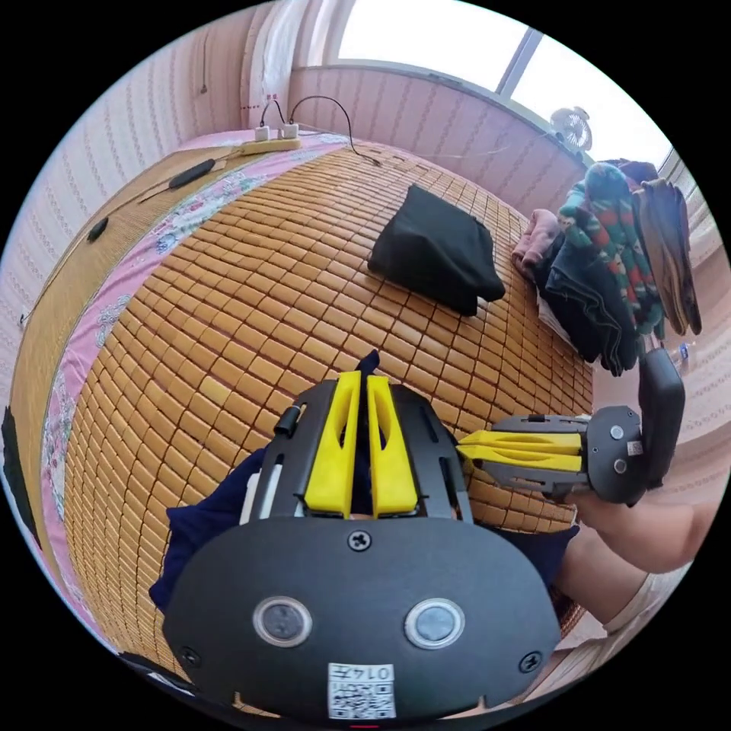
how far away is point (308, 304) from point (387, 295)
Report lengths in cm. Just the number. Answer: 12.9
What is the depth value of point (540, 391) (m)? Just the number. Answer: 0.343
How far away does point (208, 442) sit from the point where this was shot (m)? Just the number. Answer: 0.228
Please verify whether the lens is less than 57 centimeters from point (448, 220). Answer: Yes
